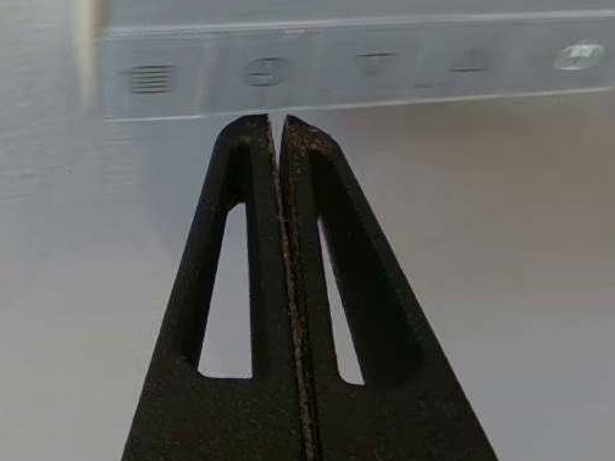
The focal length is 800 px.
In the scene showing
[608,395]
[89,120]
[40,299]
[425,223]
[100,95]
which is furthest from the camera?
[608,395]

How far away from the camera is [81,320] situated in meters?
0.17

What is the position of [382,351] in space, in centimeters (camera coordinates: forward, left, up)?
(10.0, -0.9, -1.5)

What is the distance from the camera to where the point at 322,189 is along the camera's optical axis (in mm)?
114

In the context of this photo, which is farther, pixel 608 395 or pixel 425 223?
pixel 608 395

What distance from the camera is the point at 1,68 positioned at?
11.3 centimetres

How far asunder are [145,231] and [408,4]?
70mm

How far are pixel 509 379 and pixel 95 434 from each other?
0.13m

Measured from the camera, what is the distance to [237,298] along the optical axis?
0.18 meters

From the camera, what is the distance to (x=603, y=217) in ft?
0.67

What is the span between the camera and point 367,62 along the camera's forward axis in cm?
11.3

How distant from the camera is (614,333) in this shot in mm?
257

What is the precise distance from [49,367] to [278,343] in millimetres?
101

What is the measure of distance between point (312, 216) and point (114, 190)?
1.95 inches

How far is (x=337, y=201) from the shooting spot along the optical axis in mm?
112

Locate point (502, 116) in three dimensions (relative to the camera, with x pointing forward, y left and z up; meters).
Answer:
(0.160, -0.038, 0.023)

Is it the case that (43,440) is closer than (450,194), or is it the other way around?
(450,194)

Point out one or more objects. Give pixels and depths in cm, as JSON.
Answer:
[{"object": "buttons", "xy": [367, 70], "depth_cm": 11.3}]
